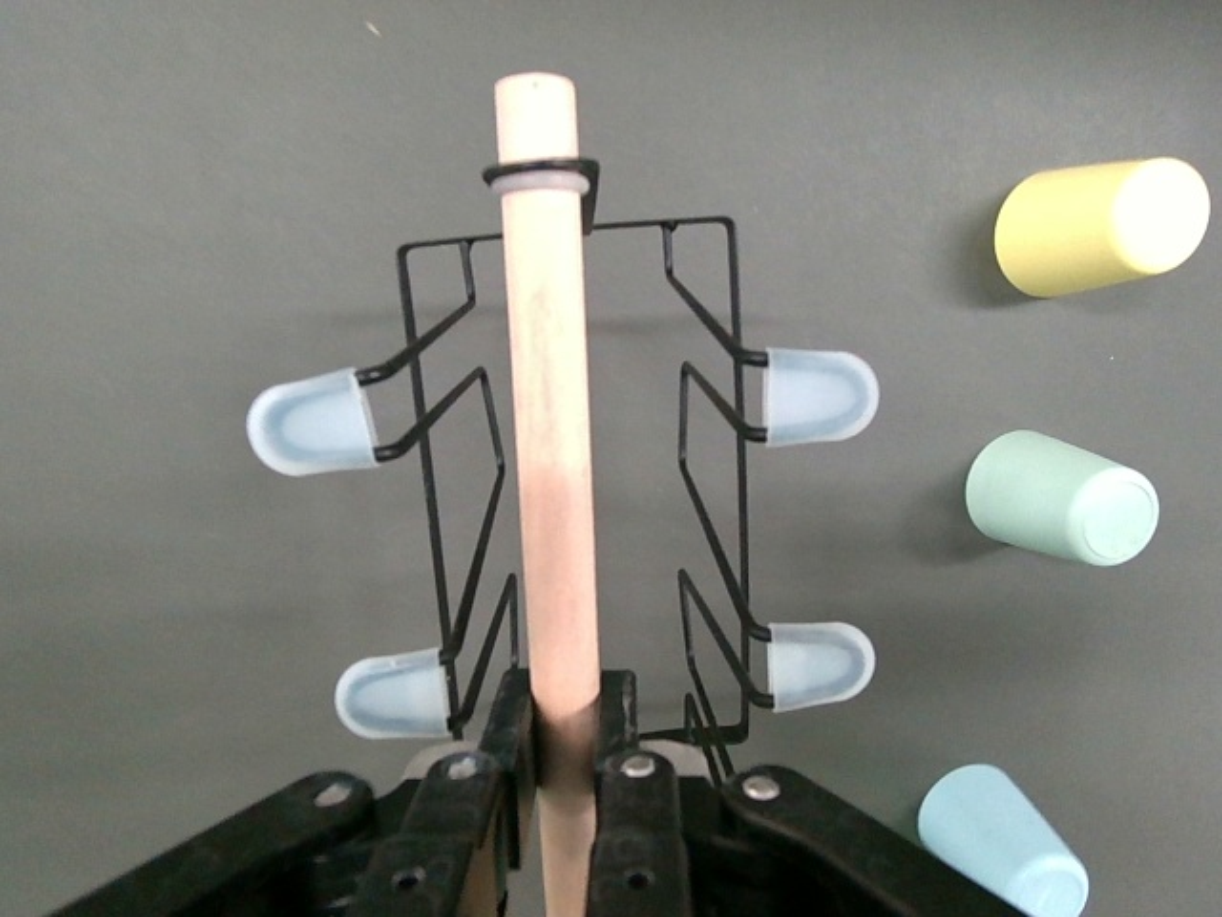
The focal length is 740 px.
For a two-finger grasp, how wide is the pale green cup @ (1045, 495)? 6.2 centimetres
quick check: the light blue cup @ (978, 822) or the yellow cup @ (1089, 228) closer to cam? the yellow cup
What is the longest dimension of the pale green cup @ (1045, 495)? 10.5 centimetres
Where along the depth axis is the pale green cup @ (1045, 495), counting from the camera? 41.1 centimetres
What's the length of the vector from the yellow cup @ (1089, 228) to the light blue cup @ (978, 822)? 36.6 centimetres
